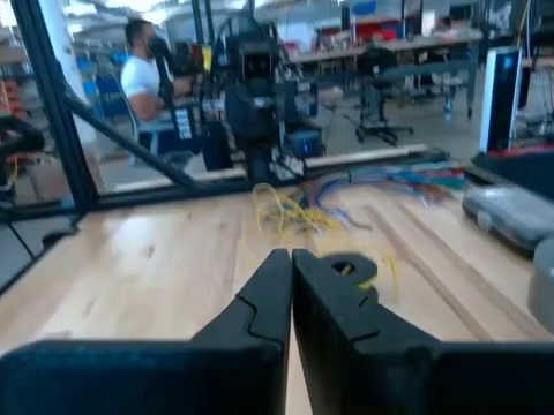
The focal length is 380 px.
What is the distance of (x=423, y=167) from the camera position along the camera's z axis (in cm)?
70.6

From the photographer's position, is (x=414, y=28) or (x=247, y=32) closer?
(x=247, y=32)

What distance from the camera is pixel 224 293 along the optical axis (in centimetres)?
42.4

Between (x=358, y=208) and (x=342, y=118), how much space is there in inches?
162.33

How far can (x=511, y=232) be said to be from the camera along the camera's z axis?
442 millimetres

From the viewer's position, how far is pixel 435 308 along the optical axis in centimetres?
36.5

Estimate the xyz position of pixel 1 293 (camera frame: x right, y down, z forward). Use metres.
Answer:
(-0.370, 0.116, 0.478)

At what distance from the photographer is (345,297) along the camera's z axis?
74mm

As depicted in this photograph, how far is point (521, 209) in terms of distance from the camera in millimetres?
469

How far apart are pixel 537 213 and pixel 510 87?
2.163m

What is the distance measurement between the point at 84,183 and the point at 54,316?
1.201ft

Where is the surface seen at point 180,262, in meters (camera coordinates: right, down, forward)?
(-0.133, 0.075, 0.506)

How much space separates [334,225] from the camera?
55.9cm

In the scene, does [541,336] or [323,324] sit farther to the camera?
[541,336]

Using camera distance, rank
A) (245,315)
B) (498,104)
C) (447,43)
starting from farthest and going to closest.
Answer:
(447,43) → (498,104) → (245,315)

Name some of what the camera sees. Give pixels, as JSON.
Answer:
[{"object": "cords", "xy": [293, 211]}, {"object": "person", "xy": [137, 77]}]

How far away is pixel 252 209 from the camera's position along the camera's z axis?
2.139ft

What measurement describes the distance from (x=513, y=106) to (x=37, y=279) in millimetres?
2572
